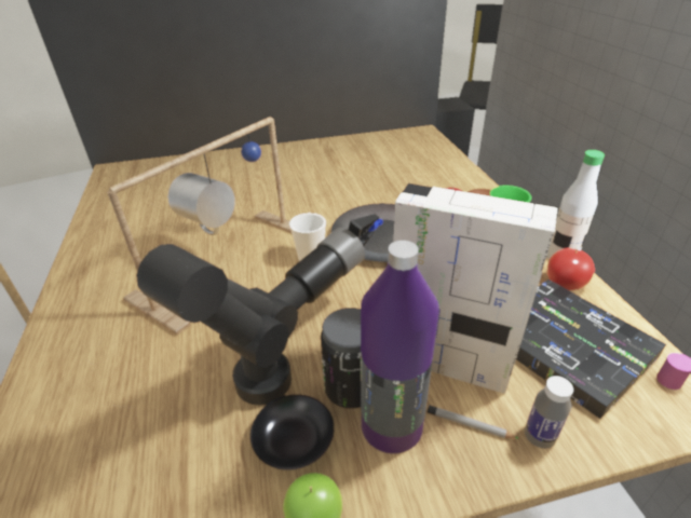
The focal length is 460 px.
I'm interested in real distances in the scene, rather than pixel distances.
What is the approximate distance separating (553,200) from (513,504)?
97.8 cm

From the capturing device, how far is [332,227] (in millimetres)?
1041

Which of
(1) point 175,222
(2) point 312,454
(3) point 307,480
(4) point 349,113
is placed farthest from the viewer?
(4) point 349,113

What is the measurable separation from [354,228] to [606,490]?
1.07 metres

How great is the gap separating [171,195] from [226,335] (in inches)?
16.30

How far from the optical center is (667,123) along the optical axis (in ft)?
3.08

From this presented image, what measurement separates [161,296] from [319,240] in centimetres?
46.3

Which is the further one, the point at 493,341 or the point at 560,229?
the point at 560,229

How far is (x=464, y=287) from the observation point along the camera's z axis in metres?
0.61

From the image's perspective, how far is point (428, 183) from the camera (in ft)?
4.06

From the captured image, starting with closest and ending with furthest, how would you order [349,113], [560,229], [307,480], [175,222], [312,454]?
[307,480]
[312,454]
[560,229]
[175,222]
[349,113]

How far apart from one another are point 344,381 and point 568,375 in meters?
0.34

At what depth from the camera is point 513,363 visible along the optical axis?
0.66m

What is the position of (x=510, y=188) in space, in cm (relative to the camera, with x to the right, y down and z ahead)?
(37.0, -15.9, 103.7)

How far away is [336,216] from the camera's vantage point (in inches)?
43.93

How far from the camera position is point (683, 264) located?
3.130 feet

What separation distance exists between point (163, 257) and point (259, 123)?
48.4 centimetres

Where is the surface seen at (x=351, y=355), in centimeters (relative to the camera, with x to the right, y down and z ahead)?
(0.8, 12.8, 61.2)

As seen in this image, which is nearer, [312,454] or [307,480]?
[307,480]

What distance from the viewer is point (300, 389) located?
71.4 centimetres

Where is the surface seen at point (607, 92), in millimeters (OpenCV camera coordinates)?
(610, -389, 1076)

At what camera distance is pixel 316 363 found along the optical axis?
0.75 meters
